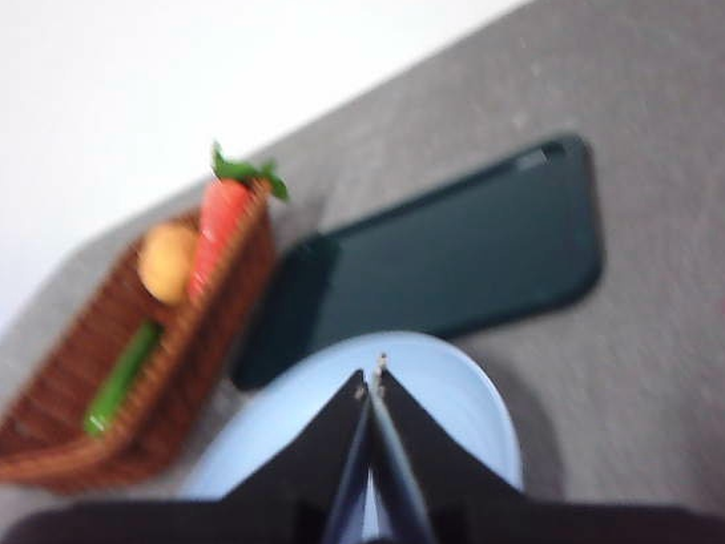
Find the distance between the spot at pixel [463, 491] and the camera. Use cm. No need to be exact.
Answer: Approximately 8 centimeters.
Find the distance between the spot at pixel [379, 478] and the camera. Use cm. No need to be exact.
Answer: Approximately 11 centimeters.
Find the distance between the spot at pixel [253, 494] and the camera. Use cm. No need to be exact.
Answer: Approximately 8 centimeters.
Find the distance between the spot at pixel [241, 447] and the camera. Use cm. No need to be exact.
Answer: Approximately 35 centimeters.
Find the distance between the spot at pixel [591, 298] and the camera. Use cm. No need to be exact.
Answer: Approximately 31 centimeters.
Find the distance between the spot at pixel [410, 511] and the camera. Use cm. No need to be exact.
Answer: Approximately 9 centimeters.
